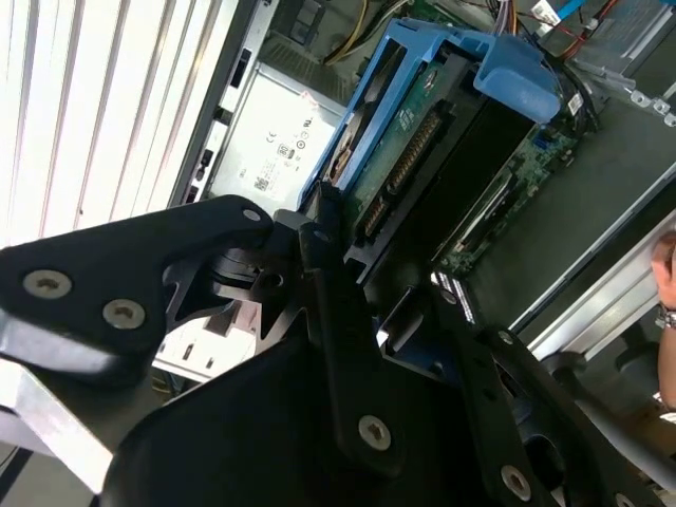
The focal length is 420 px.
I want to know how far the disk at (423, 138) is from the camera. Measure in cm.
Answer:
11.2 cm.
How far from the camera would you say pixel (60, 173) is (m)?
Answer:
0.509 m.
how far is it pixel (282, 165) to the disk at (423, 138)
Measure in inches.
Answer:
9.2 in.
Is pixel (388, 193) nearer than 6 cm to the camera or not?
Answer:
No.
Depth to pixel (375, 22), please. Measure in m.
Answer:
0.402 m.
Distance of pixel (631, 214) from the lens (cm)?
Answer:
33.9 cm.
